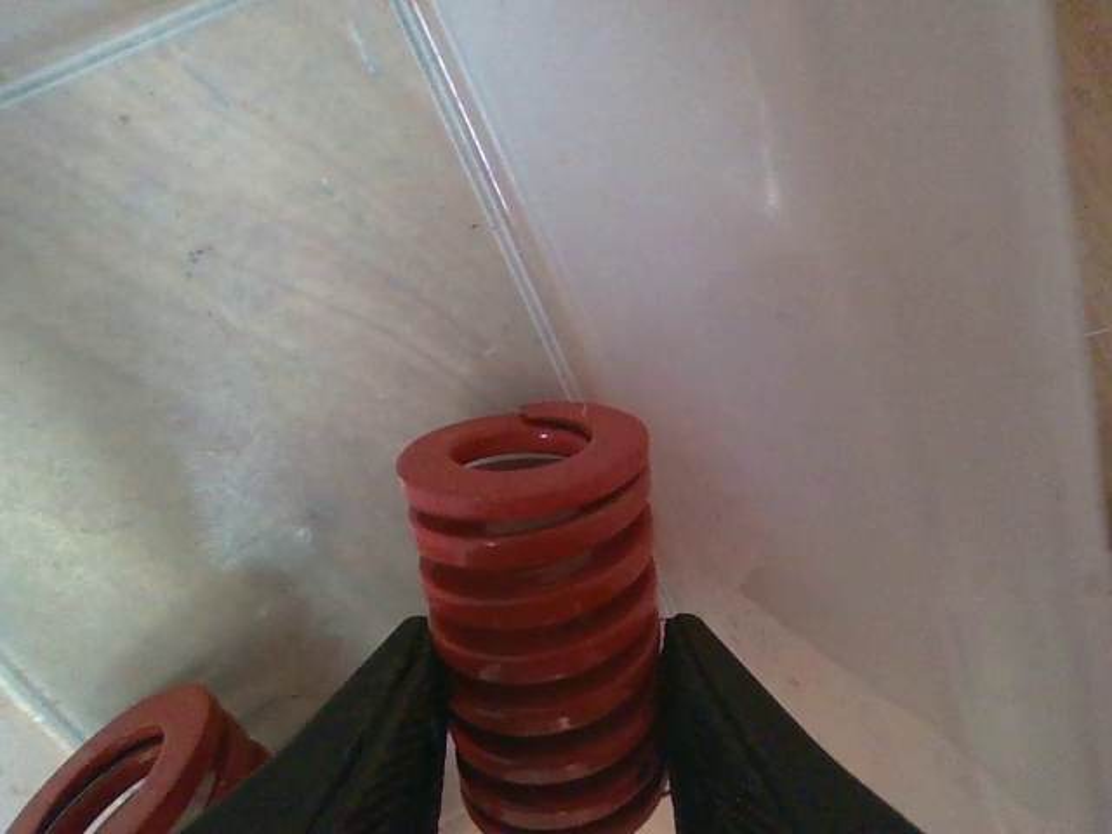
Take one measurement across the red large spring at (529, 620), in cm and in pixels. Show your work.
Actual size: about 2.6 cm
Edge pixels: (432, 627), (656, 613)
Apparent size = sqrt((656 - 432)^2 + (627 - 613)^2) = 224 px
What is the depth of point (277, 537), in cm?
9.4
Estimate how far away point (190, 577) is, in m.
0.094
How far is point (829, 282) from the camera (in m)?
0.103
